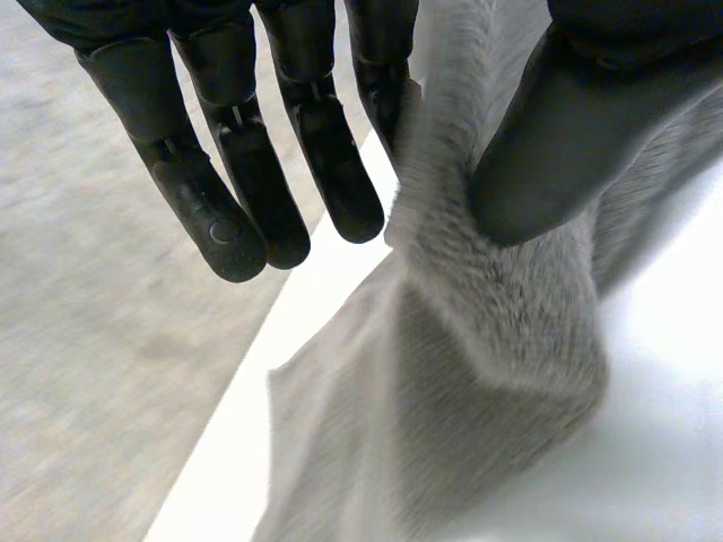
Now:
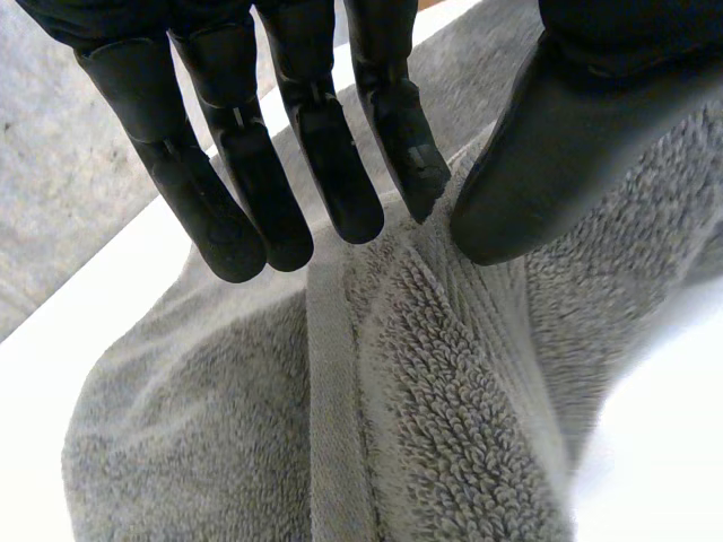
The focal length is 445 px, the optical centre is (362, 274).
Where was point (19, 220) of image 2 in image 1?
[186, 334]
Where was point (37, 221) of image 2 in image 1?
[199, 331]
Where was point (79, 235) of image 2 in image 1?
[234, 333]
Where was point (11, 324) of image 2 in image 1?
[200, 427]
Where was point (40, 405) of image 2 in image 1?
[243, 506]
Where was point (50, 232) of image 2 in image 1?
[211, 337]
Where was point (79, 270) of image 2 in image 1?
[241, 365]
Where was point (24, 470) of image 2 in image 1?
out of view
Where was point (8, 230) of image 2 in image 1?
[180, 345]
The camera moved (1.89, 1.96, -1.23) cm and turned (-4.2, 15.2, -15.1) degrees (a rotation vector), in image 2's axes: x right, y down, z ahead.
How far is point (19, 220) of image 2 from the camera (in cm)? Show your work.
In image 1: (186, 334)
Lens distortion: small
Corrected for the turn = (186, 334) rotated by (4.2, -15.2, 15.1) degrees = (24, 236)
Shift in y = 236 - 220 = 16 px
Pixels from centre = 236 - 274 = -38 px
Depth = (focal length * move down - pixels from centre * move ahead) / shift = (445 * 1.96 - (-38) * (-1.23)) / 16 = (872.2 - 46.74) / 16 = 825.46 / 16 = 51.6 cm
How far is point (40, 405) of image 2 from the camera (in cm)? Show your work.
In image 1: (243, 506)
Lens distortion: small
Corrected for the turn = (243, 506) rotated by (4.2, -15.2, 15.1) degrees = (50, 435)
Shift in y = 435 - 405 = 30 px
Pixels from centre = 435 - 274 = 161 px
Depth = (focal length * move down - pixels from centre * move ahead) / shift = (445 * 1.96 - 161 * (-1.23)) / 30 = (872.2 - (-198.03)) / 30 = 1070.23 / 30 = 35.7 cm
